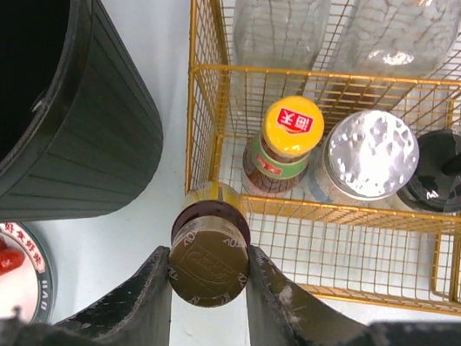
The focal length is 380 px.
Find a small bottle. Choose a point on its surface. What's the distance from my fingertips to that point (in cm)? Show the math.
Where the fingertips would meet: at (209, 253), depth ~ 14.9 cm
Small bottle: at (366, 161), depth ~ 23.8 cm
Ahead = object depth - fingertip depth = 23.8 - 14.9 = 8.9 cm
Right of the fingertips ~ 9.9 cm
Down from the fingertips ~ -4.8 cm
Straight-line distance = sqrt(ahead**2 + right**2 + down**2) = sqrt(8.9**2 + 9.9**2 + (-4.8)**2) = 14.2 cm
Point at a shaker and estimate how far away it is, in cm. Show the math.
Position in the image: (448, 186)
Opposite edges: (432, 211), (438, 130)
Apparent size = sqrt((438 - 432)**2 + (211 - 130)**2) = 81 px
True size ~ 5.9 cm
Distance from the camera = focal length * true size / apparent size = 380 * 5.9 / 81 = 27.7 cm
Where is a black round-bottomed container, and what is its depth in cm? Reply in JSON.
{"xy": [1, 125], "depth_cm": 38.7}
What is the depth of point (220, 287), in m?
0.127
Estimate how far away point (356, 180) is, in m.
0.238
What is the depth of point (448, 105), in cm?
40.7
